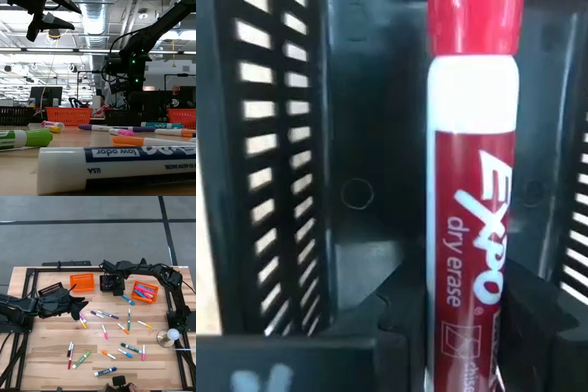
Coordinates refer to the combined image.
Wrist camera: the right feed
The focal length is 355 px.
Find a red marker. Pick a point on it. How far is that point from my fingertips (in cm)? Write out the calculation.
Where the fingertips would meet: at (454, 257), depth ≈ 10.9 cm
Red marker: at (473, 218), depth ≈ 6.7 cm
Forward = object depth − fingertip depth = 6.7 − 10.9 = -4.2 cm
Right of the fingertips ≈ -0.1 cm
Down from the fingertips ≈ -1.5 cm
Straight-line distance = √(forward² + right² + down²) = √((-4.2)² + (-0.1)² + (-1.5)²) = 4.5 cm
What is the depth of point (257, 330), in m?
0.074
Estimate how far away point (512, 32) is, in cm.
6.0
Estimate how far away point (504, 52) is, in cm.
6.0
